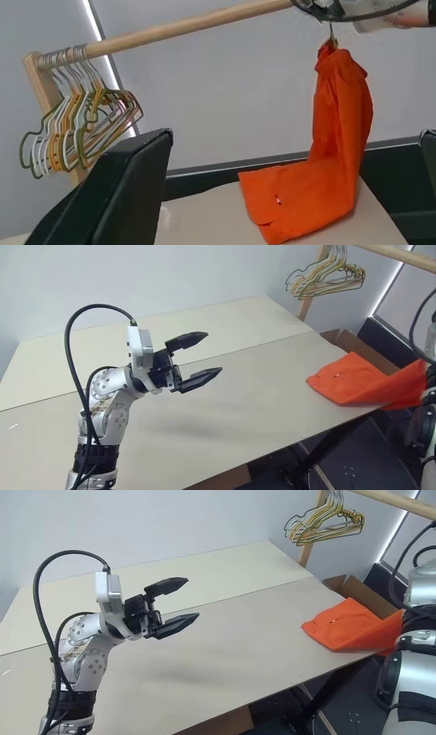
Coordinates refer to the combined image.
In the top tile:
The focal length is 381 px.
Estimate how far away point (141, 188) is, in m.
0.079
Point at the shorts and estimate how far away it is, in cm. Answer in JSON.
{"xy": [323, 150], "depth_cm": 68.9}
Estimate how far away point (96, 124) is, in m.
0.752
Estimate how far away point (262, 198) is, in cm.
64.5
